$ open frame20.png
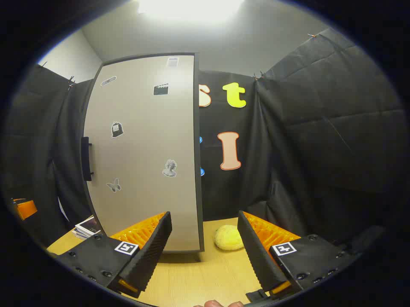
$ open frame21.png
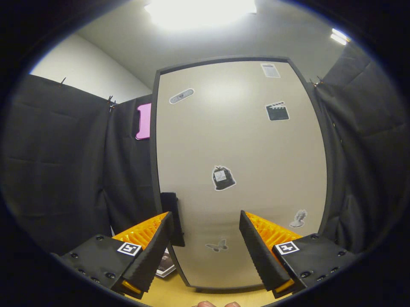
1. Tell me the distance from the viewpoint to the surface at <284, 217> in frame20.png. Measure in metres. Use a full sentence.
Along the camera's viewing axis, the surface at <284, 217> in frame20.png is 0.752 meters out.
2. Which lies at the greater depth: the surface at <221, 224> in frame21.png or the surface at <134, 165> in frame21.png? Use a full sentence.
Comparing how far the surface at <221, 224> in frame21.png and the surface at <134, 165> in frame21.png are from the camera, the farther is the surface at <134, 165> in frame21.png.
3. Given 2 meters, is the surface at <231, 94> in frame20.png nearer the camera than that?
Yes
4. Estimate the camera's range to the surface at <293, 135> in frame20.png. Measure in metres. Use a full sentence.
The surface at <293, 135> in frame20.png sits 0.726 meters from the camera.
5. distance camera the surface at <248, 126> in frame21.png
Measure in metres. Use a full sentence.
The surface at <248, 126> in frame21.png sits 0.242 meters from the camera.
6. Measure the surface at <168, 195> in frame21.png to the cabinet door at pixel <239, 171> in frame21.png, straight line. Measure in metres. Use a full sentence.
A string stretched from the surface at <168, 195> in frame21.png to the cabinet door at pixel <239, 171> in frame21.png would measure 0.141 meters.
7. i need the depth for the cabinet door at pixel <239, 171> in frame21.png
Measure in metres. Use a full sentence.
The cabinet door at pixel <239, 171> in frame21.png sits 0.236 meters from the camera.
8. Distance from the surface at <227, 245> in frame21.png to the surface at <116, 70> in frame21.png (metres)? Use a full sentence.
From the surface at <116, 70> in frame21.png to the surface at <227, 245> in frame21.png it is 2.567 meters.
